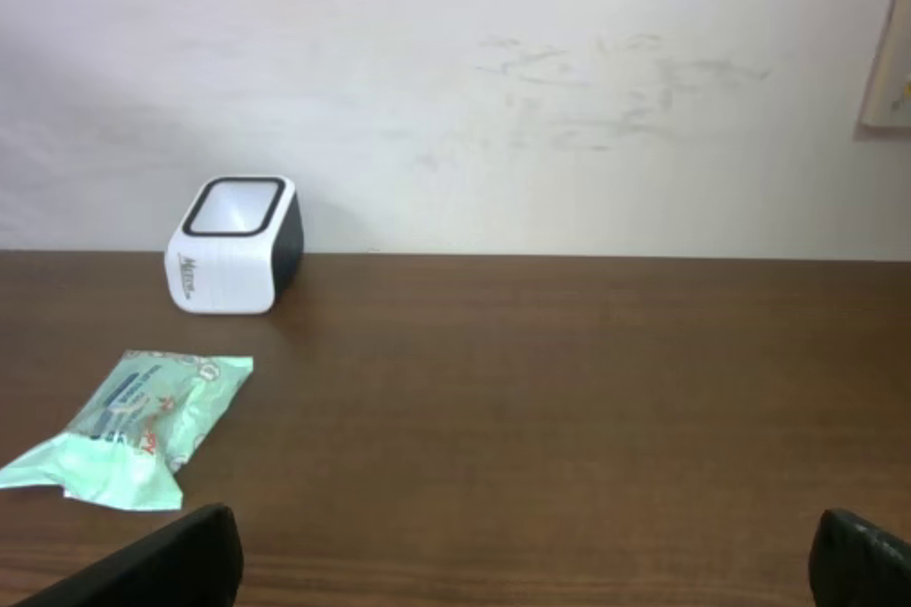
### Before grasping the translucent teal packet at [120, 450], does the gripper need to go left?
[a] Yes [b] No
[a] Yes

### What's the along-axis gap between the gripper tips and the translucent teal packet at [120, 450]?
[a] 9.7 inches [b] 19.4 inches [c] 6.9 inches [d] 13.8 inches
[c] 6.9 inches

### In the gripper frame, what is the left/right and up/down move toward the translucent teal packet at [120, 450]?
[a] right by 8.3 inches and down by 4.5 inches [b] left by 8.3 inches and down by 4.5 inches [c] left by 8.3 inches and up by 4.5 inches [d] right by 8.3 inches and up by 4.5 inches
[b] left by 8.3 inches and down by 4.5 inches

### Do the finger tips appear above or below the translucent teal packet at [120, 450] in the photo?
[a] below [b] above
[a] below

